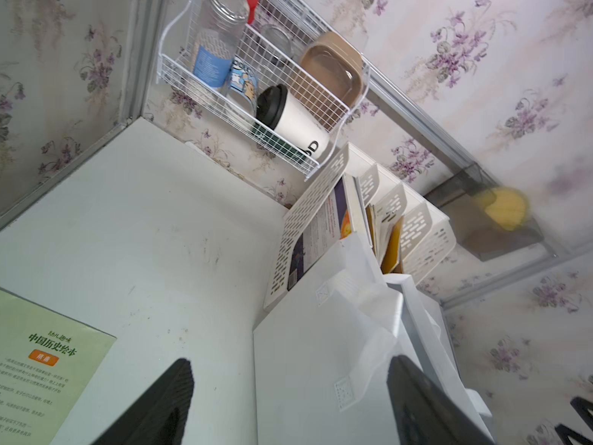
how far left-right is the green picture booklet relative to the hand
I need it in inches. A rough figure will do.
Close to 13 in to the left.
how far is the green picture booklet in front of gripper along the direction its pointing
I need it in inches. A rough figure will do.
6 in forward.
